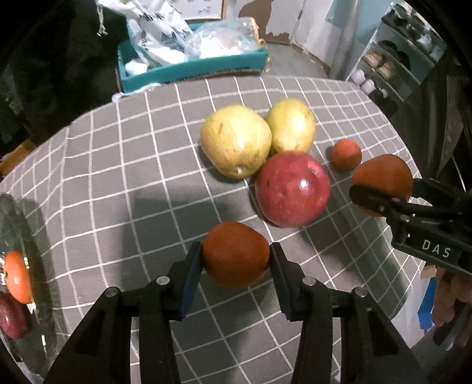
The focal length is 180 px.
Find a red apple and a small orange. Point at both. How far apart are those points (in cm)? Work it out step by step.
Red apple: pixel (292, 184), depth ≈ 13.3 cm
Small orange: pixel (235, 253), depth ≈ 9.9 cm
Offset across the image ≈ 6.0 cm
Depth offset = 13.3 − 9.9 = 3.4 cm
Straight-line distance = √(offset across the image² + depth offset²) = √(6.0² + 3.4²) = 6.9 cm
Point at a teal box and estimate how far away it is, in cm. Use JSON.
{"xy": [251, 61], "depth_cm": 34.1}
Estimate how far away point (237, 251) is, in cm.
10.0
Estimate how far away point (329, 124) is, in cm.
25.2
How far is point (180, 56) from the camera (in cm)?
31.0
